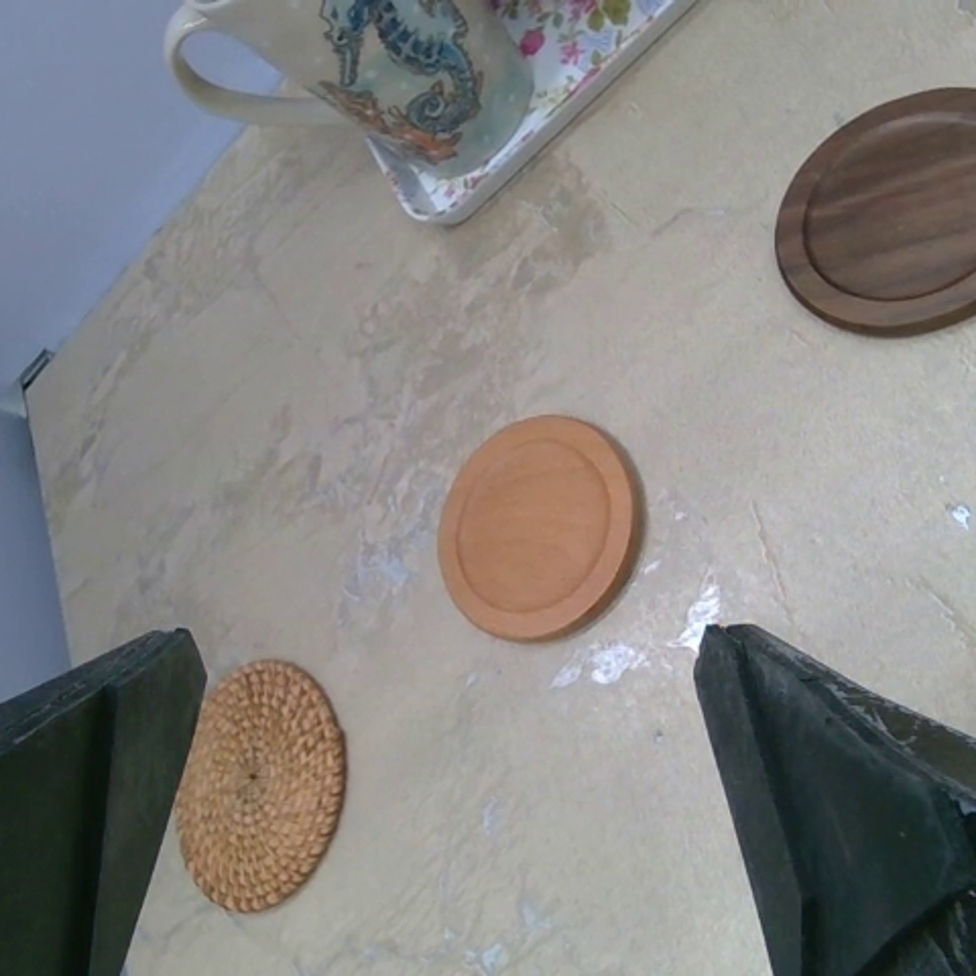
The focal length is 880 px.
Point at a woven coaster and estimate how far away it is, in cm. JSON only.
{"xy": [267, 771], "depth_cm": 38.7}
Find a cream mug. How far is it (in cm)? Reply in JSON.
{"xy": [411, 66], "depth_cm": 36.1}
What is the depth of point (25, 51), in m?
0.518
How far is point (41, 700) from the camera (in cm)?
10.5
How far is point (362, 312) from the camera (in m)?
0.446
